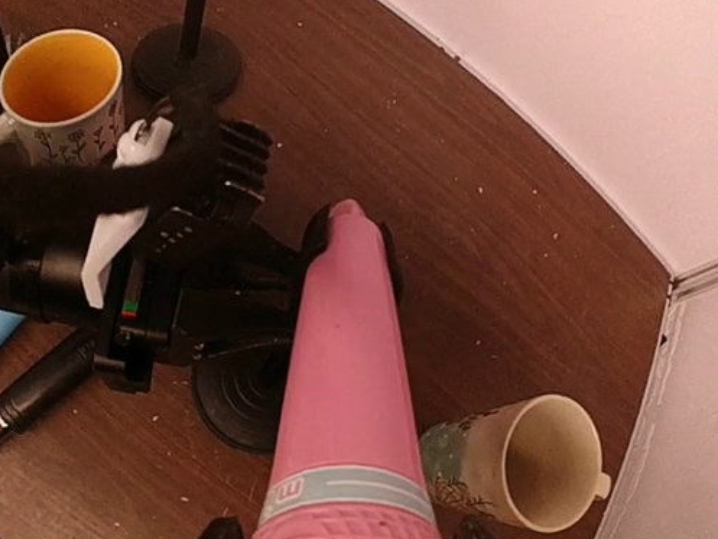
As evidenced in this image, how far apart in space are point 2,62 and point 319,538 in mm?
463

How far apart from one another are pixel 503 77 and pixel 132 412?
0.588 metres

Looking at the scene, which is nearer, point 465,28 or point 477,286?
point 477,286

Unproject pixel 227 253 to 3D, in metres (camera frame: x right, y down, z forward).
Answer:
(-0.056, -0.007, 0.203)

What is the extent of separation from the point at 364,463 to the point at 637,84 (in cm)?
60.3

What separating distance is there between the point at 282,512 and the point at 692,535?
0.541 metres

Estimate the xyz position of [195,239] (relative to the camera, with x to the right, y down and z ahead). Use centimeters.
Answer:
(-4.6, -0.9, 13.4)

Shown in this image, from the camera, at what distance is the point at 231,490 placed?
13.09 inches

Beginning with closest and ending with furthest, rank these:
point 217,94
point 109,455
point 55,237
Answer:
1. point 55,237
2. point 109,455
3. point 217,94

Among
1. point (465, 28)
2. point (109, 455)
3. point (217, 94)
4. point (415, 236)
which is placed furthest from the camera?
point (465, 28)

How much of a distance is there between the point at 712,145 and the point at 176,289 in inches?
24.96

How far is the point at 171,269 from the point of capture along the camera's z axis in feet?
0.592

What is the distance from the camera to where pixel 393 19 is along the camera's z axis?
0.585m

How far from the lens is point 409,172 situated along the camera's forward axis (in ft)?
1.632

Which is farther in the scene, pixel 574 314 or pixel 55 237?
pixel 574 314

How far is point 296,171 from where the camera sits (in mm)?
446

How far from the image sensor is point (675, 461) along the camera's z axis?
1.592ft

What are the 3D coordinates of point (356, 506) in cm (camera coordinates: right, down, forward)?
(0.0, 4.2, 8.1)

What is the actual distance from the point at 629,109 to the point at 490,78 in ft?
0.627

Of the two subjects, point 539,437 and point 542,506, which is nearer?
point 542,506

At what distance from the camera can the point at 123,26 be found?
1.408 ft

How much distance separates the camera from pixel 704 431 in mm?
475

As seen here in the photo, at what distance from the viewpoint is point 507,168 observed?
56.0 centimetres
